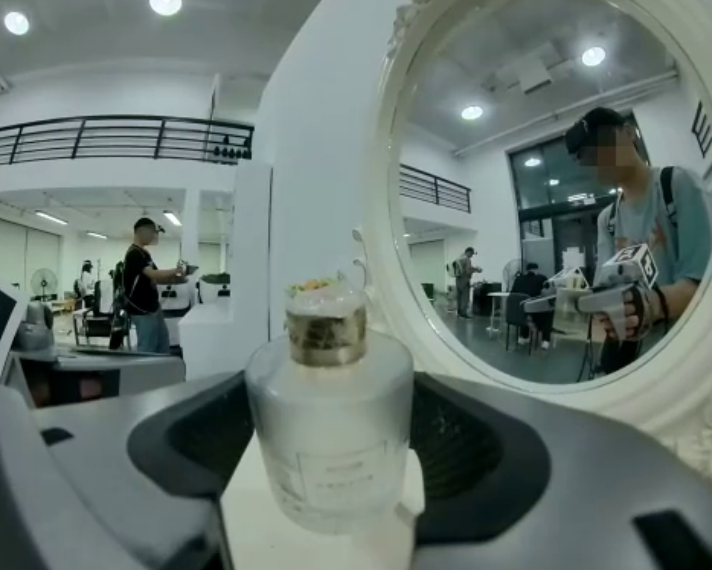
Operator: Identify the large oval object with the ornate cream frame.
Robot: It is a mirror.
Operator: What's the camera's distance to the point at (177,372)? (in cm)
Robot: 15.6 centimetres
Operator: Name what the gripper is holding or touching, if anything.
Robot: A frosted bottle with a gold neck
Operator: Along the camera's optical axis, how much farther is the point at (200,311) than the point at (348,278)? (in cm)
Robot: 114.2 centimetres
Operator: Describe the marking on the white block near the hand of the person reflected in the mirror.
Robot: It has a black-and-white square marker pattern on it.
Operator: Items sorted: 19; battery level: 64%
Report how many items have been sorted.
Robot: 19 items
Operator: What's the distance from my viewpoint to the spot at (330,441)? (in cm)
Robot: 6.6 centimetres
